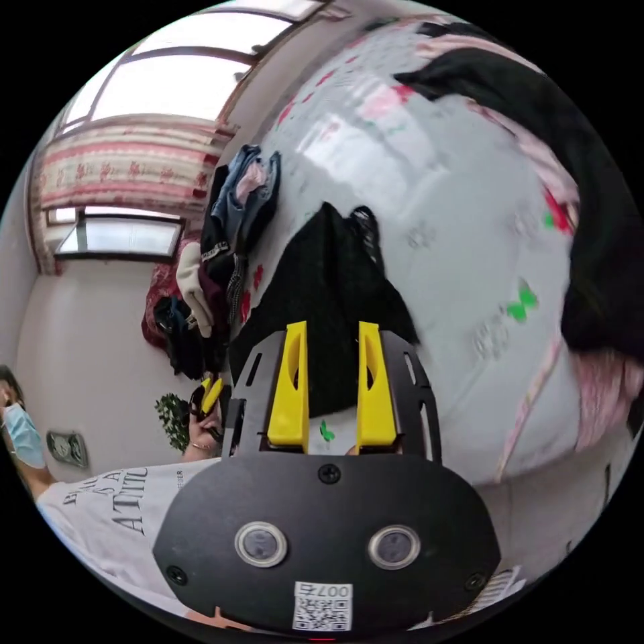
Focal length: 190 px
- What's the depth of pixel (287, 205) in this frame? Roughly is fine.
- Approx. 48 centimeters
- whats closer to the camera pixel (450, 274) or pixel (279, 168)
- Pixel (450, 274)
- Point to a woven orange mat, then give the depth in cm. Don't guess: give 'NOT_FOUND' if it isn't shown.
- NOT_FOUND
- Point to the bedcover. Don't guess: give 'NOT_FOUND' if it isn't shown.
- (455, 202)
